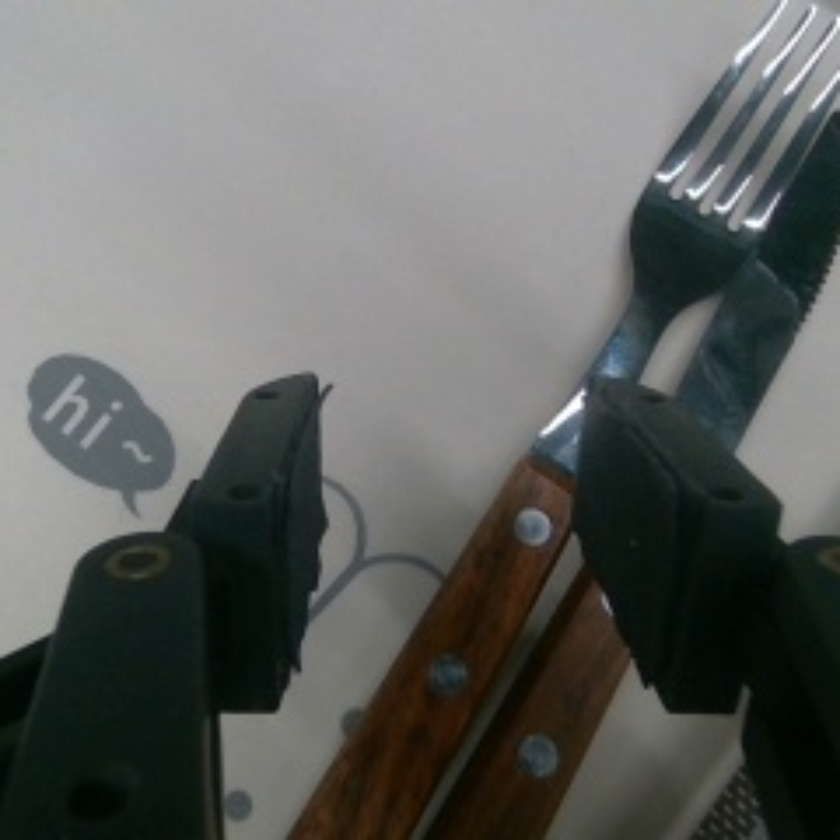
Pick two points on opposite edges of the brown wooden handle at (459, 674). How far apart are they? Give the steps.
Actual size: about 1.4 cm
Edge pixels: (407, 644), (488, 692)
Size in pixels = sqrt((488 - 407)^2 + (692 - 644)^2) = 94 px
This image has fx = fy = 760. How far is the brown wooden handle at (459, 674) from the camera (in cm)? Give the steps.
Distance from the camera = focal length * actual size / size in pixels = 760 * 1.4 / 94 = 11.3 cm
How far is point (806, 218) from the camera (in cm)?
14.8
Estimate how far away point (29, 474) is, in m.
0.131
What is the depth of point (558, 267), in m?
0.145
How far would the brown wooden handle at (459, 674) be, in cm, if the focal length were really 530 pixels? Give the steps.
Distance from the camera = focal length * actual size / size in pixels = 530 * 1.4 / 94 = 7.9 cm
